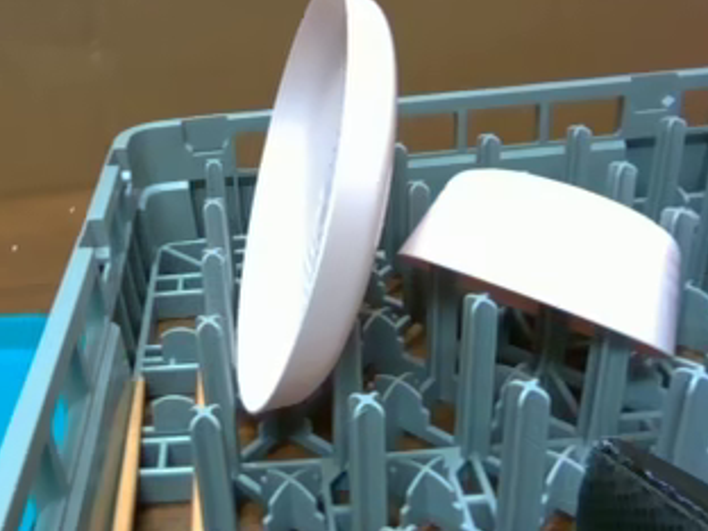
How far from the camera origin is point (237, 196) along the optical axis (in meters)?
0.468

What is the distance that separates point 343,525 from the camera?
301 millimetres

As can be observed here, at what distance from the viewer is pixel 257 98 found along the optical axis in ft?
1.931

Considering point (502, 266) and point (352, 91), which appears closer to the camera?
point (352, 91)

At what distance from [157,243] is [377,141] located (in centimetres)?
27.5

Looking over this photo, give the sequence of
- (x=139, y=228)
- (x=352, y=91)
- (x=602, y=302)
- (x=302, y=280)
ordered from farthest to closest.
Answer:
1. (x=139, y=228)
2. (x=302, y=280)
3. (x=602, y=302)
4. (x=352, y=91)

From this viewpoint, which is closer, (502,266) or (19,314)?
(502,266)

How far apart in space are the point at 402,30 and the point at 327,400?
0.334 m

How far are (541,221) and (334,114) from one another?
105 mm

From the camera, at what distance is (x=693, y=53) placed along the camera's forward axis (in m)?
0.609

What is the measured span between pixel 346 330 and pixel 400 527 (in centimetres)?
10.6

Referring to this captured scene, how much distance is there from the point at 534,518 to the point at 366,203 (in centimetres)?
12.6

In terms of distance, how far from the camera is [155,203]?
463 mm

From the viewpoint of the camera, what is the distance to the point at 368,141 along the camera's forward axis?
233 mm

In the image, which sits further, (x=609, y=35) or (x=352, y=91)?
(x=609, y=35)

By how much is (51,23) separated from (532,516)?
484mm

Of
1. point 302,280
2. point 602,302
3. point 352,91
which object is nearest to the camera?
point 352,91

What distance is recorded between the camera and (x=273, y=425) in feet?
1.105

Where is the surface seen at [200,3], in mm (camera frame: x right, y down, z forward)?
(-118, -202, 545)

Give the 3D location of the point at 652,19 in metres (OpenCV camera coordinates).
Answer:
(0.223, -0.189, 0.591)

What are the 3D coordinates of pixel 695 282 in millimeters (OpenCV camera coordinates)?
(178, 8, 428)

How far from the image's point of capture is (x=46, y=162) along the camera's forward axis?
0.596m

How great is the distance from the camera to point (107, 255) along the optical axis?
348mm
